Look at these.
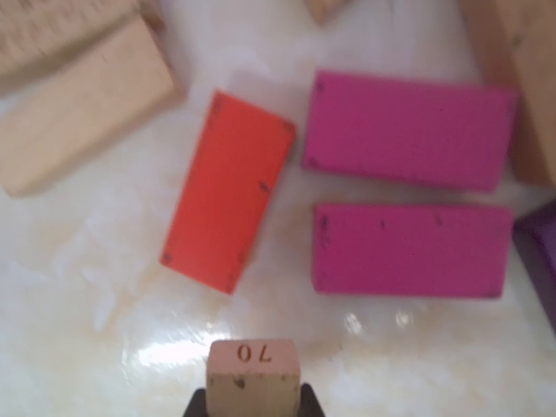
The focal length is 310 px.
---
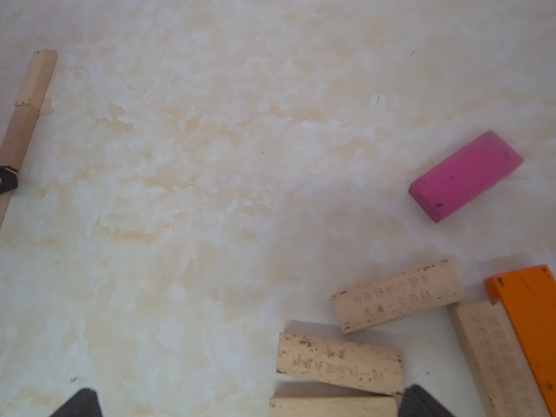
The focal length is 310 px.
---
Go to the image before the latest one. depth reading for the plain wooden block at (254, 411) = 2.8 in.
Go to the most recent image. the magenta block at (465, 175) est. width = 1.2 in.
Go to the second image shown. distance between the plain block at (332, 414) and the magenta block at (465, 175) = 6.5 in.
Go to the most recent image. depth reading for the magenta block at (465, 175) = 8.0 in.
